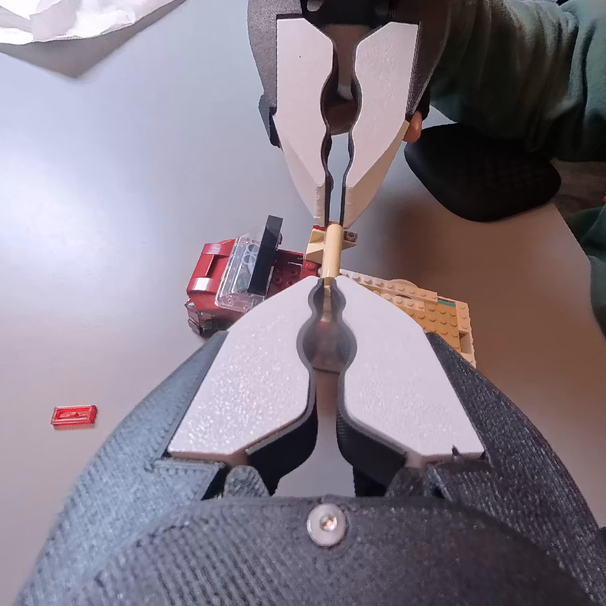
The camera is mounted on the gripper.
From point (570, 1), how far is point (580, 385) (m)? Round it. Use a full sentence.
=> The real-world distance between point (570, 1) and point (580, 385) is approximately 0.36 m.
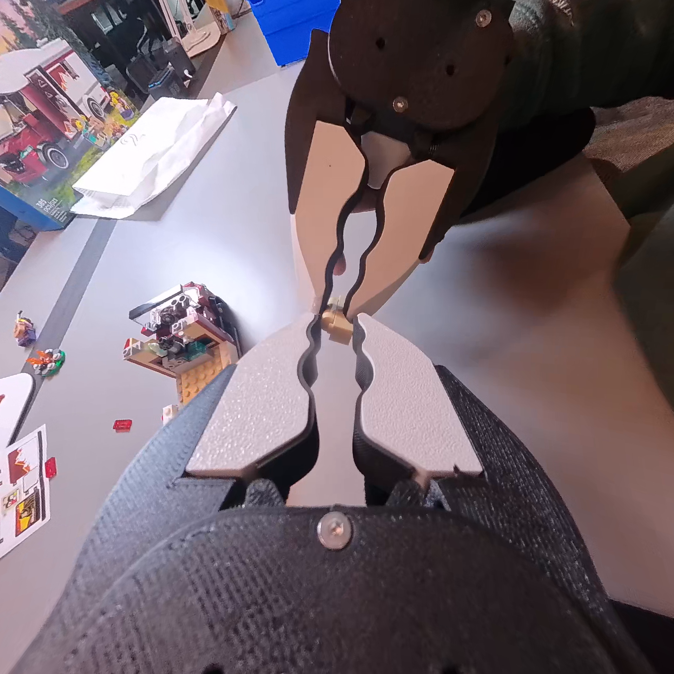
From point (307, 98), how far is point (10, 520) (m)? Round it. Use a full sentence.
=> The real-world distance between point (307, 98) and point (10, 520) is approximately 0.39 m.
